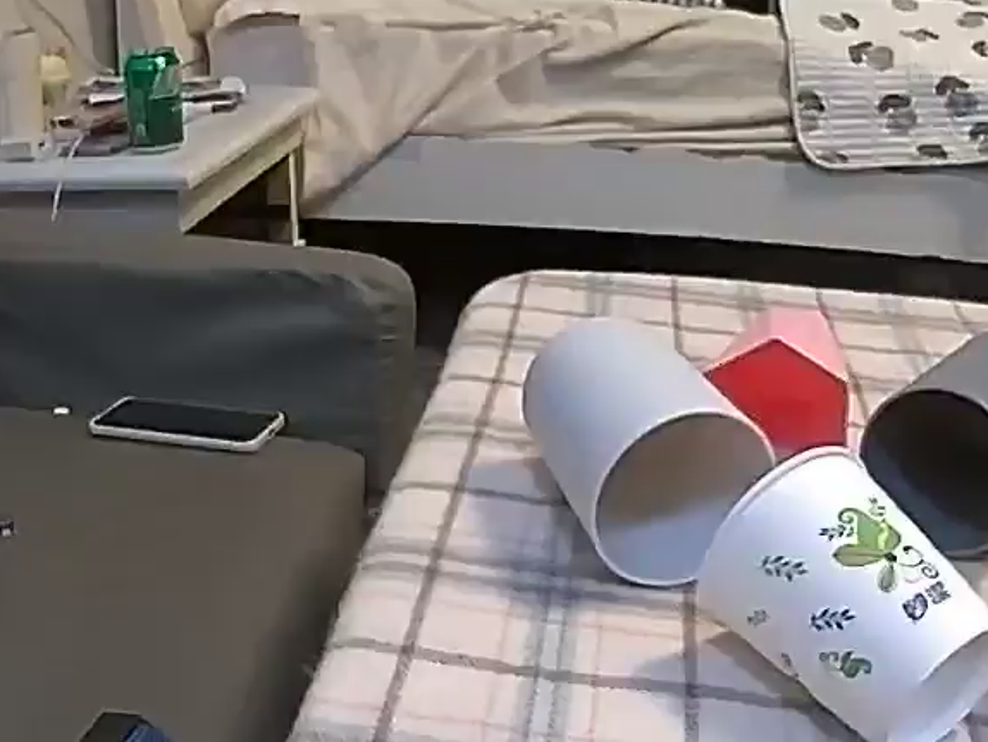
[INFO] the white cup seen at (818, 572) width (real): 6 cm
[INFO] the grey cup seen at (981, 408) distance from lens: 38 cm
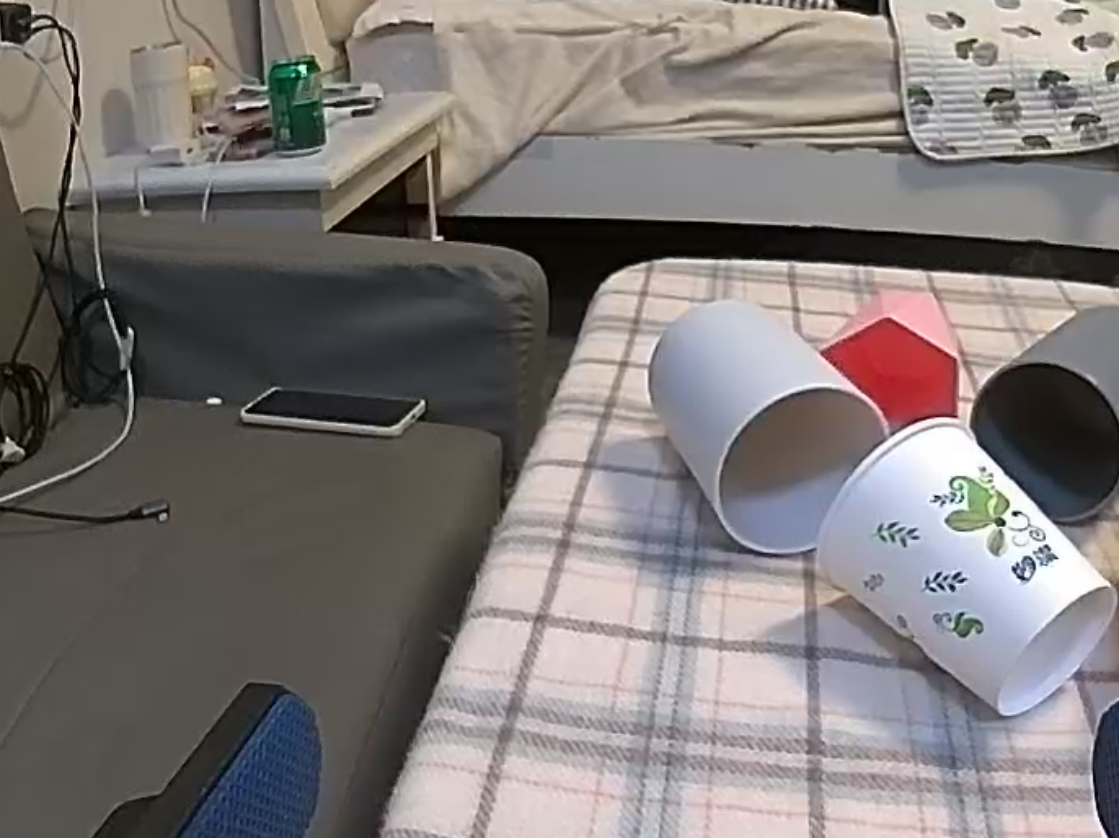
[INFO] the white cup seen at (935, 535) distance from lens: 30 cm
